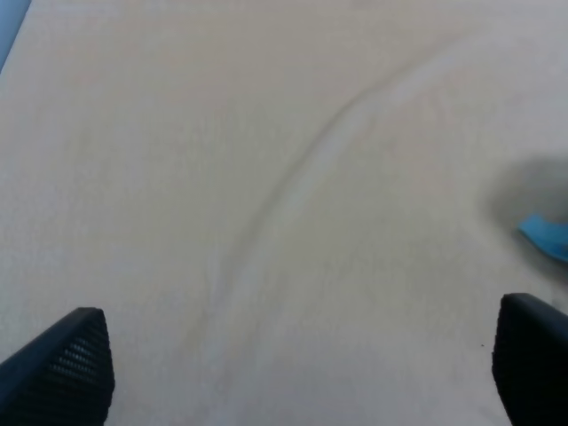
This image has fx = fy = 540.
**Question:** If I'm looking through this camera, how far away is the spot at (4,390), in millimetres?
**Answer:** about 83 millimetres

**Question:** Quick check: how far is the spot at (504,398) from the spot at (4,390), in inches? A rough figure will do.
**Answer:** about 4 inches

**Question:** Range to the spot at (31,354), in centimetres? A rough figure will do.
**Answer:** about 9 centimetres

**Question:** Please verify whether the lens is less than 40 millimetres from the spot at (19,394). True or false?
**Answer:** false

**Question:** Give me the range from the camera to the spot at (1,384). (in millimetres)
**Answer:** about 85 millimetres

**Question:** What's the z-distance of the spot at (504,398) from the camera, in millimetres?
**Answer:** about 117 millimetres

